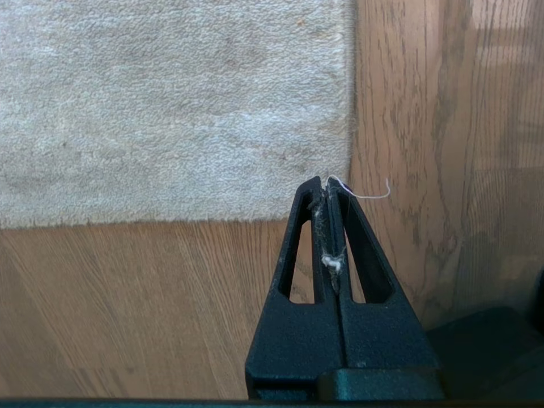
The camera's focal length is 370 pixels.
Relative to the camera, the point at <136, 176> sits at a depth of 466 mm.
Relative to the camera, the point at <281, 38> sits at a depth of 384 mm.
Relative to the camera, the point at <20, 143> sits at a depth of 466 mm.
Relative to the camera, the point at <221, 381> sits at a depth of 627 mm.
Relative to the camera, the point at <431, 179> sits at a depth of 442 mm.
